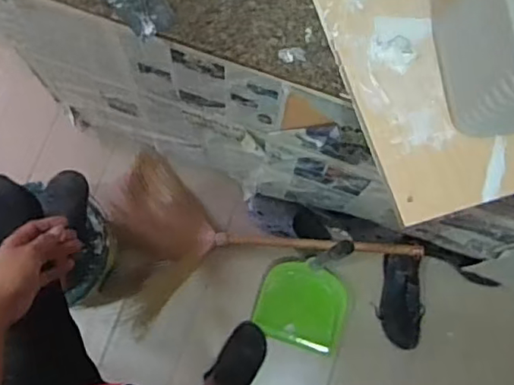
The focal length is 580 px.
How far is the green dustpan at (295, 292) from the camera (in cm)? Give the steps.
Endpoints: (323, 252), (323, 354)
Real size ~ 28.9 cm
Size in pixels = 354 - 252 = 102 px
Distance from the camera = focal length * real size / size in pixels = 580 * 28.9 / 102 = 164.3 cm
